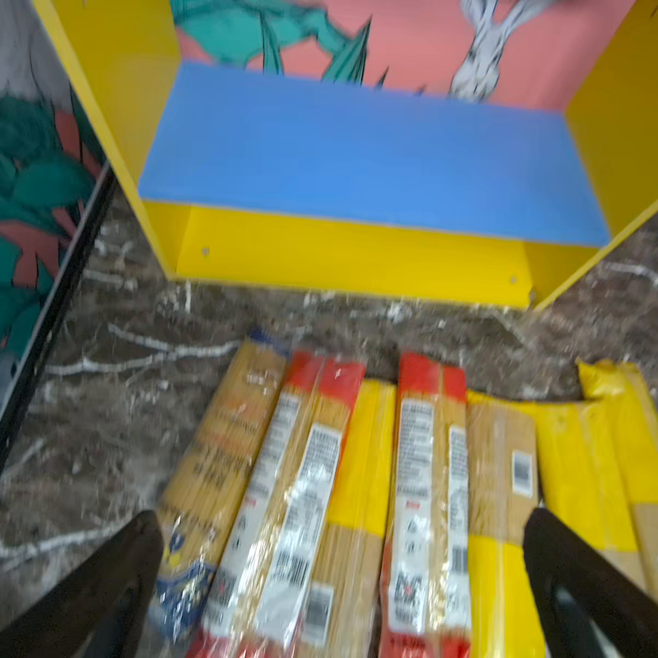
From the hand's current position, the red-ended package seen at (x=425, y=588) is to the right.
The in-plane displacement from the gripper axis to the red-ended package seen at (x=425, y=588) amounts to 0.08 m right and 0.26 m down.
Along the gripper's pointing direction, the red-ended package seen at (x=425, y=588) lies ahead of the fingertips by 0.13 m.
